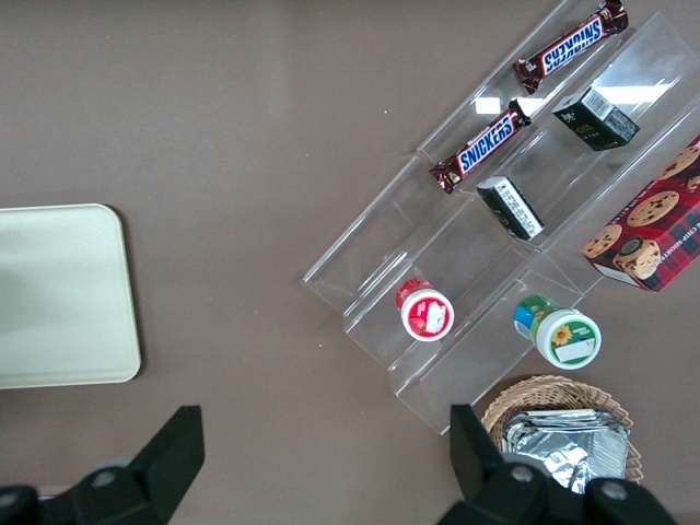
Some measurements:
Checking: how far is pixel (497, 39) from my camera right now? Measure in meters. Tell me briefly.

0.560 m or so.

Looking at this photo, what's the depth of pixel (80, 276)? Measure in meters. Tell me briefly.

Roughly 0.617 m from the viewpoint.

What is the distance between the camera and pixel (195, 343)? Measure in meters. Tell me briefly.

Depth: 0.633 m.

